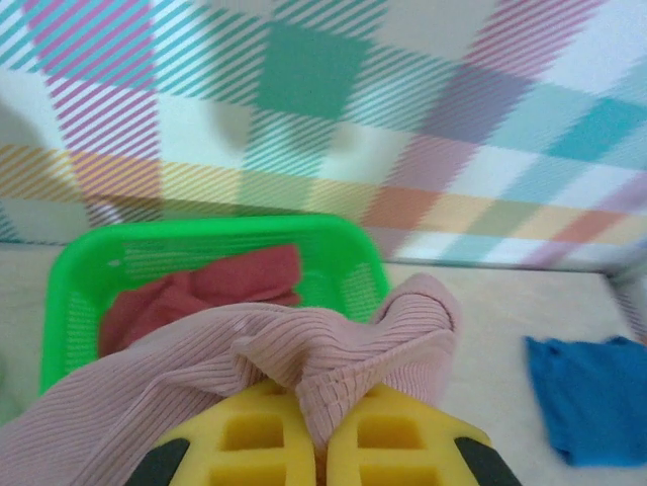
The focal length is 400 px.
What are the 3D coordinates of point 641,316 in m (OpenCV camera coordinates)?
(0.635, 0.141, 0.770)

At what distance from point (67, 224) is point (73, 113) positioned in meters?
0.18

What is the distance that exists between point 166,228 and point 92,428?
0.38 m

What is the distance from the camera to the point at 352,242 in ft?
1.75

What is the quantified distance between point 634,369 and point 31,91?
904 mm

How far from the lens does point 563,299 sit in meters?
0.72

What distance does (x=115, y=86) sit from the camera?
13.51 inches

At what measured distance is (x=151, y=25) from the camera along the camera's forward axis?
0.30 metres

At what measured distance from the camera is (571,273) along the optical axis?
2.503 ft

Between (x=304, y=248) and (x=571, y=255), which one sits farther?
(x=571, y=255)

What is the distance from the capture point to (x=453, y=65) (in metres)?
0.36

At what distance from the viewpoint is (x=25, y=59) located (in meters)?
0.31

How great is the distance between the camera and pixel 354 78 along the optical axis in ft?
1.19

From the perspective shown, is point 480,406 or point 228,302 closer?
point 228,302

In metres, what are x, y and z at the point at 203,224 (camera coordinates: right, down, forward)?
(-0.136, -0.024, 0.474)

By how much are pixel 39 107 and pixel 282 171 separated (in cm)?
23.7

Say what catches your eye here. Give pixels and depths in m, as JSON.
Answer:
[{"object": "green basket", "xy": [202, 238], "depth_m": 0.477}]

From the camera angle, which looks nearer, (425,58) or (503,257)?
(425,58)
